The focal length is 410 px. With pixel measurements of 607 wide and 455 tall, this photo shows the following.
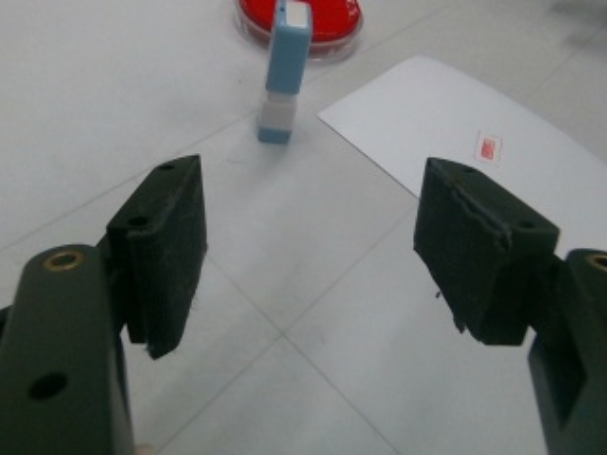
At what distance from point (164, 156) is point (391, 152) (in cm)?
11.2

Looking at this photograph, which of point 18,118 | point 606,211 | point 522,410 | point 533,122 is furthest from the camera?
point 533,122

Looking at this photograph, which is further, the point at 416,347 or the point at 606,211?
the point at 606,211

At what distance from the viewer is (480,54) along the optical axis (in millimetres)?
284

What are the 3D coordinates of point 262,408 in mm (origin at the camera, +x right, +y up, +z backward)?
(-14, -60, -135)

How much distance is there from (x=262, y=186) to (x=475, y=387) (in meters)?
0.117

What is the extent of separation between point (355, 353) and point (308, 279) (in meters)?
0.033

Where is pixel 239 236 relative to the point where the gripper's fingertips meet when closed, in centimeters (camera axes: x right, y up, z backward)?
(-2.6, -0.8, -6.0)

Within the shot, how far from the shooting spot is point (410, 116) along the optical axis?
23.1 cm

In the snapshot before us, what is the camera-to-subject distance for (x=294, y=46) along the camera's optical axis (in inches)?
6.19

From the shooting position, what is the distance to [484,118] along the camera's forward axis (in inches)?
9.45

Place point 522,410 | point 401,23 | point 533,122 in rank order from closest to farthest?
1. point 522,410
2. point 533,122
3. point 401,23

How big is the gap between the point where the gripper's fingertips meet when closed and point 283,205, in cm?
7.4

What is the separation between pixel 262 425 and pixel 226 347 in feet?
0.092

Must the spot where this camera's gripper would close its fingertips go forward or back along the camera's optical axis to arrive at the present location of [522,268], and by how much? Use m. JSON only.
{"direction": "back", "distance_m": 0.036}

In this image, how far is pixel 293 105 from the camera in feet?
0.594

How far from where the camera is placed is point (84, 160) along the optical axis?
172 millimetres

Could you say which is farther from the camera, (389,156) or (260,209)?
(389,156)

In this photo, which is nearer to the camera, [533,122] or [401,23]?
[533,122]

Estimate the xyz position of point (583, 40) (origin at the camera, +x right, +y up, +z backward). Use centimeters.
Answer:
(21.4, 14.3, -32.3)

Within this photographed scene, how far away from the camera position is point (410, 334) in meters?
0.161

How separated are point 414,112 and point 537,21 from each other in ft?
0.592

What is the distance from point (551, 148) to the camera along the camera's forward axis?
0.235m

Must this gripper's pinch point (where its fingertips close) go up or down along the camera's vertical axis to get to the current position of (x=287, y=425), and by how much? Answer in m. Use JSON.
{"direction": "down", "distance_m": 0.069}

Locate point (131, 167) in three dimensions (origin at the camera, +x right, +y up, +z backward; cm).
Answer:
(-7.5, 2.6, -17.5)

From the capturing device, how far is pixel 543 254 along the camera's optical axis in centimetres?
7.1

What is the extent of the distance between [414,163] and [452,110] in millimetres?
53
